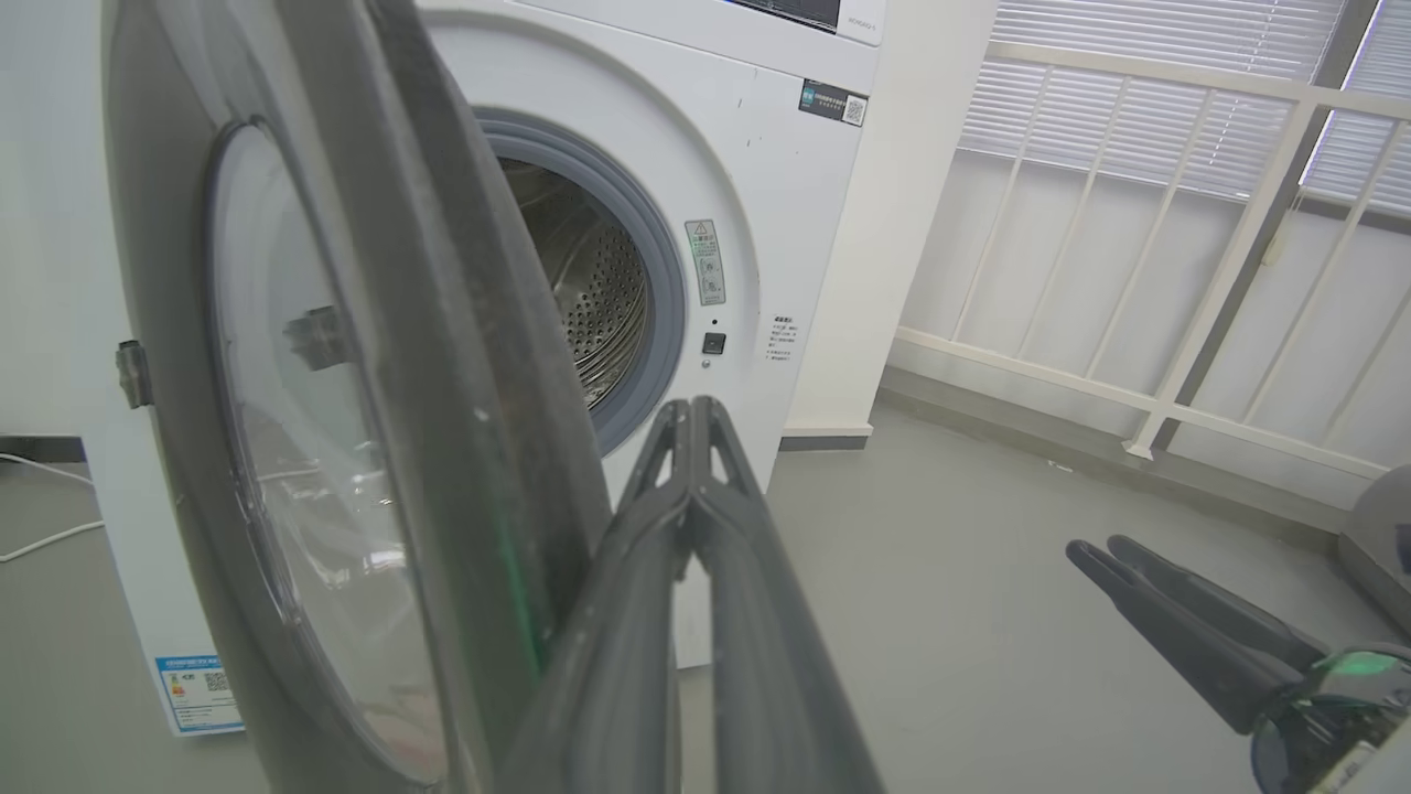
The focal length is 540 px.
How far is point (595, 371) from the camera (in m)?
0.579
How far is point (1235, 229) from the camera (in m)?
1.254
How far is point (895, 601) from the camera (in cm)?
93.7
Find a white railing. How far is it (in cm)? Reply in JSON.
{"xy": [1227, 271], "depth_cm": 127.3}
